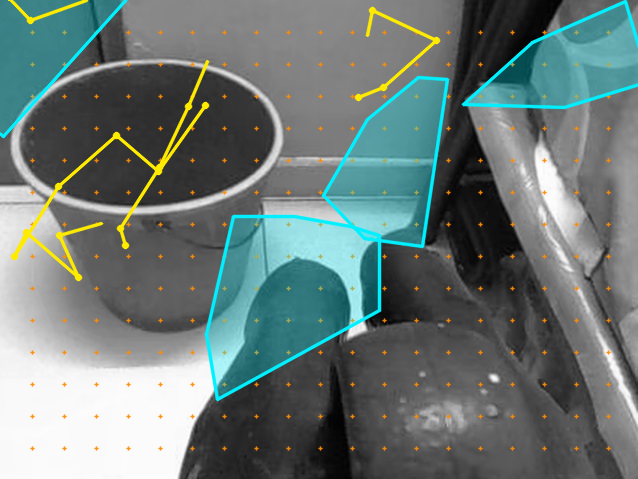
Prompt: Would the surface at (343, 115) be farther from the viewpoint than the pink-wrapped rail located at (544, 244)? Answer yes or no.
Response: yes

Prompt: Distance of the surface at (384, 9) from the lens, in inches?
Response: 30.6

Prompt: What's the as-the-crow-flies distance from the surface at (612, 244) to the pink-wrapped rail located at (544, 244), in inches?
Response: 3.1

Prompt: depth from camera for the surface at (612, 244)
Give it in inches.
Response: 20.0

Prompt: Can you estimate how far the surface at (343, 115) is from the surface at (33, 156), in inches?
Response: 16.9

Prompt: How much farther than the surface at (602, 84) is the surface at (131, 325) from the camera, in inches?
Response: 11.8

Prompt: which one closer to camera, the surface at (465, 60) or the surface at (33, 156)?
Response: surface at (33, 156)

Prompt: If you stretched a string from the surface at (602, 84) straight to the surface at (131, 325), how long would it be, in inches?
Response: 25.4

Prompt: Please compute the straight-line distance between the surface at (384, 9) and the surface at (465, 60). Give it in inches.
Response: 4.9

